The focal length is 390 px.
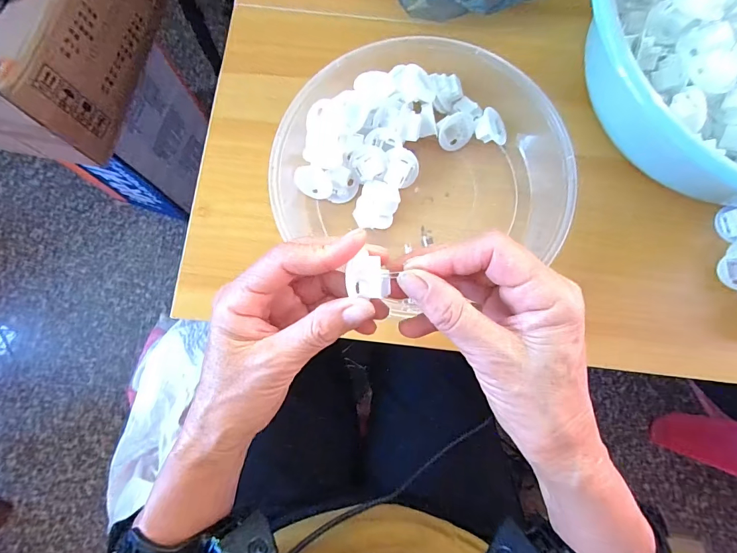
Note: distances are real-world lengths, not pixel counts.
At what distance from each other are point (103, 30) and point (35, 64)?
107 millimetres

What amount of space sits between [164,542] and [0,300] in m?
0.910

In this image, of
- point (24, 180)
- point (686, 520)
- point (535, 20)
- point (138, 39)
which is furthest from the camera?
point (24, 180)

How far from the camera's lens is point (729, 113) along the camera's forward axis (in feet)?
0.918

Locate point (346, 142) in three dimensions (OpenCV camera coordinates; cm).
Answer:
(-1.8, -11.1, 32.5)

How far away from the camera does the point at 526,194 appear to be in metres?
0.333

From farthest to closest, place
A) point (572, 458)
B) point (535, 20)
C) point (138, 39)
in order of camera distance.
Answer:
point (138, 39) → point (535, 20) → point (572, 458)

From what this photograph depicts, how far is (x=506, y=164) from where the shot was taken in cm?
34.1

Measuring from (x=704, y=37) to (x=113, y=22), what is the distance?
630 millimetres

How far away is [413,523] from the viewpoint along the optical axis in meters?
0.347

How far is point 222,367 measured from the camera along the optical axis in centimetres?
20.9

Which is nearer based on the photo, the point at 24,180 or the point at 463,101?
the point at 463,101

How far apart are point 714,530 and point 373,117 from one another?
41.17 inches

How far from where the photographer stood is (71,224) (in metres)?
0.875

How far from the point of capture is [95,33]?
483mm

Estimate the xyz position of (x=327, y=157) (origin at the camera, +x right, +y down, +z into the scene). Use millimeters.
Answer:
(-34, -98, 320)

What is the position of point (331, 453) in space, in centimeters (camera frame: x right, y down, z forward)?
(-4.1, 19.3, 42.7)

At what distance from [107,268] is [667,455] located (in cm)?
125.6

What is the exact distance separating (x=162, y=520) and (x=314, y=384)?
22.3 centimetres

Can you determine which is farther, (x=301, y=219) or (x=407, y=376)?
(x=407, y=376)

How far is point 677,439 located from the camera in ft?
2.482

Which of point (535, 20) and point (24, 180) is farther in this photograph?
point (24, 180)

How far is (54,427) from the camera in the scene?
79.2 centimetres
